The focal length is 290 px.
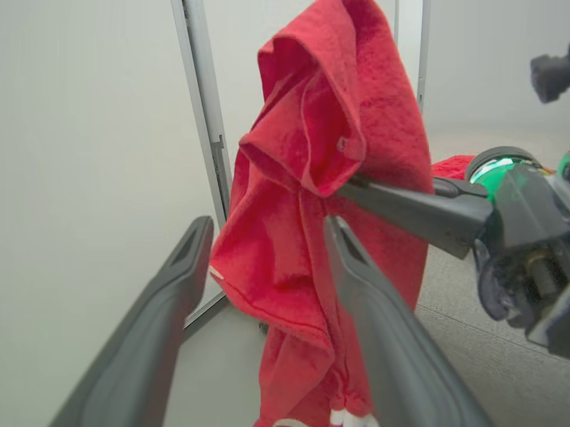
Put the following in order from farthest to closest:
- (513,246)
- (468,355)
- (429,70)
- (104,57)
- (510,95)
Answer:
(429,70) → (510,95) → (104,57) → (468,355) → (513,246)

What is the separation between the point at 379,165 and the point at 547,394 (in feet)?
1.128

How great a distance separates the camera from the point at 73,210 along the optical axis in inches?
19.34

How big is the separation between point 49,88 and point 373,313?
572 millimetres

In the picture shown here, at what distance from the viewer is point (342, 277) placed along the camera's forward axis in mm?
81

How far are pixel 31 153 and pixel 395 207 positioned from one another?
54.1 cm

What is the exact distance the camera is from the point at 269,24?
72.5cm

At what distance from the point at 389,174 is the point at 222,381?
0.693 meters

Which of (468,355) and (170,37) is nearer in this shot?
(468,355)

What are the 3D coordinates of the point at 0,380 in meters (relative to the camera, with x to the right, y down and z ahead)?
(-0.482, 0.286, 0.458)

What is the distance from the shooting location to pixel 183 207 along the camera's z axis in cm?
66.7

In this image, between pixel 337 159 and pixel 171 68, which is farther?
pixel 171 68

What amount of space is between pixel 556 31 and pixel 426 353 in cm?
147.8

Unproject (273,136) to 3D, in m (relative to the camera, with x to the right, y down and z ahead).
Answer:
(-0.005, -0.034, 0.126)

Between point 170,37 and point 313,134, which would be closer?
point 313,134

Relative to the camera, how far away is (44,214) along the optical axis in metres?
0.458

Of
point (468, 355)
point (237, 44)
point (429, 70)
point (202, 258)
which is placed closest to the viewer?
point (202, 258)

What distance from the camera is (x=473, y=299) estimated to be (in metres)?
0.360

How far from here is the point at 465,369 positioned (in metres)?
0.340

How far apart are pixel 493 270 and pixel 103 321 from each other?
0.674 m

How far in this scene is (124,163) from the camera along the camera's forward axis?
54.1cm

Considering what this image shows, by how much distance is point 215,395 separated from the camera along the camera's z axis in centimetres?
63.8

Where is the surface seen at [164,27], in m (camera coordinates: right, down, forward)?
(-0.233, -0.362, 0.536)
